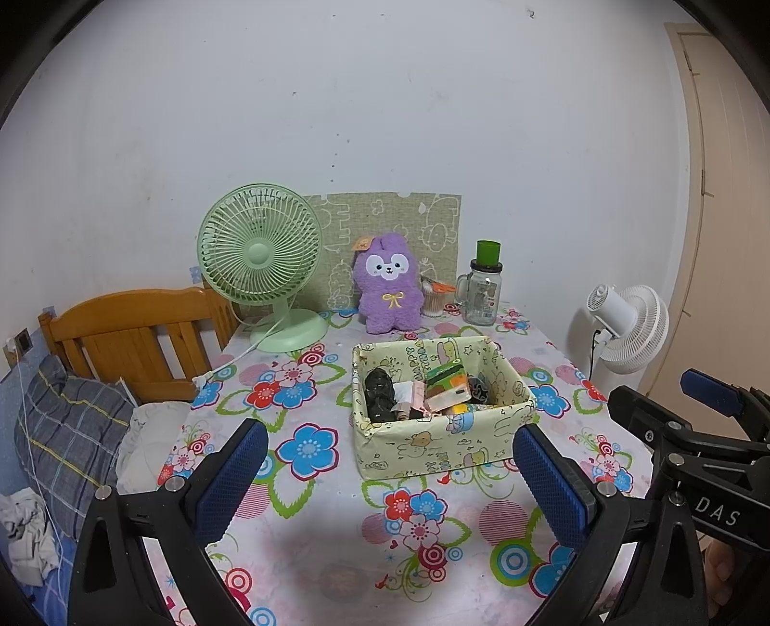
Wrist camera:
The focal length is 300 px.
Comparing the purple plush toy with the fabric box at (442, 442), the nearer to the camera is the fabric box.
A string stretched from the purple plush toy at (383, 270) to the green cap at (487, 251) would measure 23 cm.
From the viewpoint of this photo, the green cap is 58 cm away.
